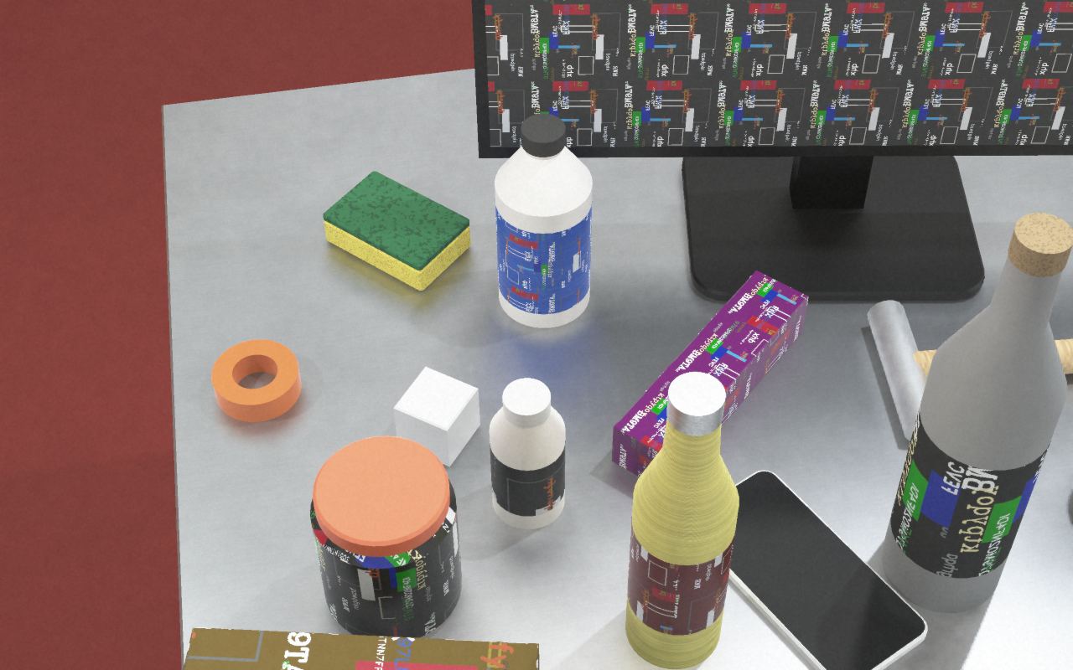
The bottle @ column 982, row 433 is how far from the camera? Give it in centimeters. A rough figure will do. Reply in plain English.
The depth is 90 cm.
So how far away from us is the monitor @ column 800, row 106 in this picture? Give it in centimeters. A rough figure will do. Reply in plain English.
Around 118 cm.
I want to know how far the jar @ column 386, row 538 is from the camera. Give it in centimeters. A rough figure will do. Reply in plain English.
Approximately 94 cm.
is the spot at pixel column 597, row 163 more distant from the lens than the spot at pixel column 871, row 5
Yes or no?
yes
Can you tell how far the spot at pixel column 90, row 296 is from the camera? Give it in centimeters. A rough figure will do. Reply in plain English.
206 cm from the camera.
